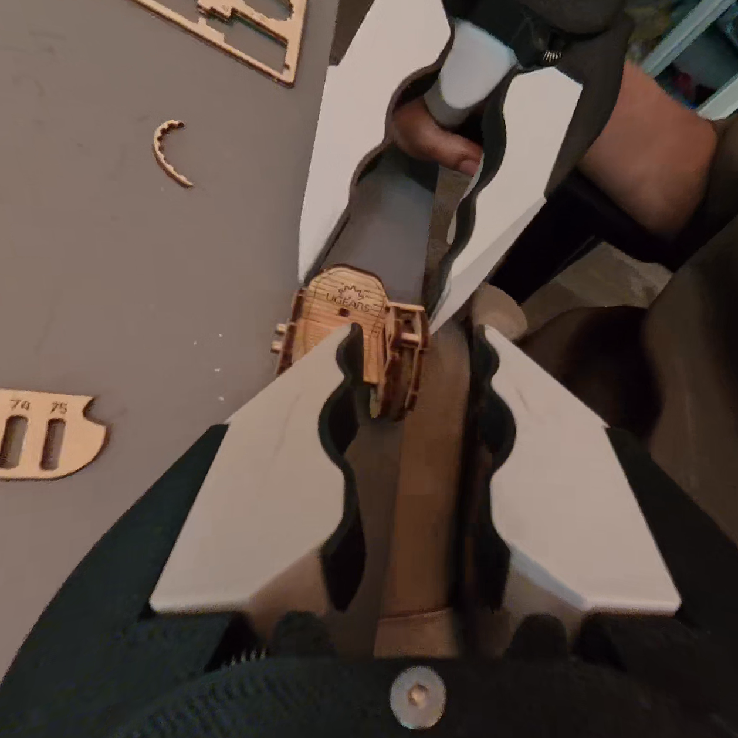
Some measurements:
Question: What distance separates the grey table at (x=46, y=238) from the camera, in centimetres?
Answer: 15.1 cm

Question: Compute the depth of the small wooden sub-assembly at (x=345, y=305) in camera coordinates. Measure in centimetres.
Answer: 15.2 cm

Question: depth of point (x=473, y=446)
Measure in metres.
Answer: 0.239 m

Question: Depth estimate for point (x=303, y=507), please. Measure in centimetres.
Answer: 7.8 cm

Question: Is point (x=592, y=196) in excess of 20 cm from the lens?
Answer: yes

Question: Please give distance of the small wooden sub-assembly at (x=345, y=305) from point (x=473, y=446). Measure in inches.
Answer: 4.8 in

